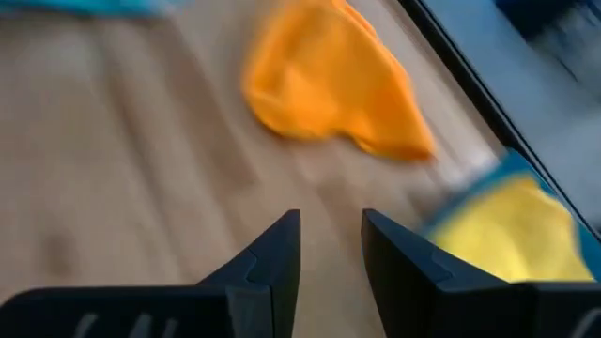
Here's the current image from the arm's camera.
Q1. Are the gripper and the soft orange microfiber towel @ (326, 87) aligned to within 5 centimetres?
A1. Yes.

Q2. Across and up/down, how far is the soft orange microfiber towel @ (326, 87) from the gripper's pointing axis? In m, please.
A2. Right: 0.014 metres and up: 0.024 metres.

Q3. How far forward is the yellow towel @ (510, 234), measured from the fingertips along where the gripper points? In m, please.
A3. Around 0.153 metres.

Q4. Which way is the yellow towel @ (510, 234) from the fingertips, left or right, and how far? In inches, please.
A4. Right: 7.4 inches.

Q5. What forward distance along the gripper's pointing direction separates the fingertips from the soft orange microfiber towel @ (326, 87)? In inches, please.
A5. Around 9.3 inches.

